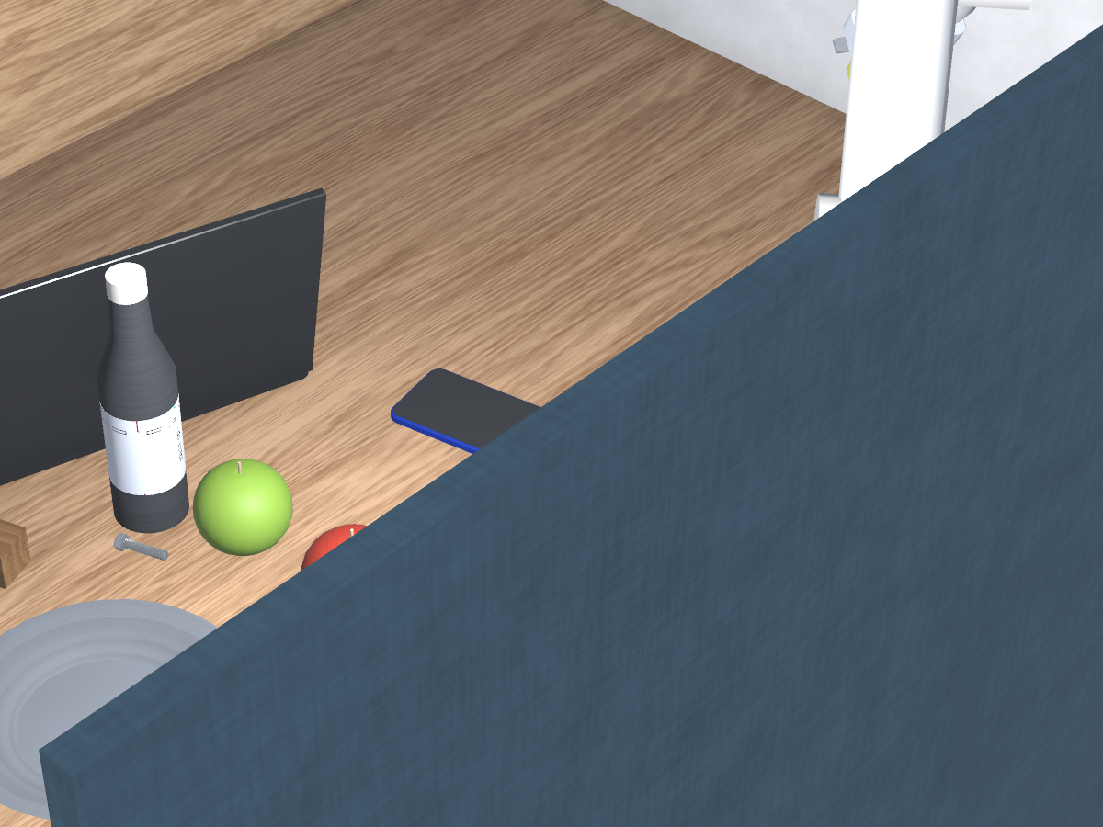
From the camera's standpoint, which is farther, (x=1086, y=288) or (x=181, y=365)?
(x=181, y=365)

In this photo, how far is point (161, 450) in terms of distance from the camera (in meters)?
1.868

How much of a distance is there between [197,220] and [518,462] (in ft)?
4.032

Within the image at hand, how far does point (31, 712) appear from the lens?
1.759m

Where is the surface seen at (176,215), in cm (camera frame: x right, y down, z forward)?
(-34.8, -18.4, 225.3)

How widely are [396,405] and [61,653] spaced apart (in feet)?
1.240

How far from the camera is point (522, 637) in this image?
114.7 centimetres

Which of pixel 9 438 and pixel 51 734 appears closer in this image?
pixel 51 734

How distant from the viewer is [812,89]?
243.0 centimetres

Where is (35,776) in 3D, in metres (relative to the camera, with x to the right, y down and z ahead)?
(-0.363, 0.256, 1.708)

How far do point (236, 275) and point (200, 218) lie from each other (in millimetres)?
346

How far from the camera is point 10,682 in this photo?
1.773 metres

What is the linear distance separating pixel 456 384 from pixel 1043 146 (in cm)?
80.1

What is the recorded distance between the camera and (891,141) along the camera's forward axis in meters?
1.819

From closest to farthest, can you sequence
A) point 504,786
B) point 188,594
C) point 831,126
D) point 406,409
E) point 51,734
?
point 504,786
point 51,734
point 188,594
point 406,409
point 831,126

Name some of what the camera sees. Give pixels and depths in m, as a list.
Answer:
- bolt (139, 547): 1.890 m
- bottle (141, 411): 1.837 m

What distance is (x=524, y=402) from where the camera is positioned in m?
2.039

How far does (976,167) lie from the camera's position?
129.4cm
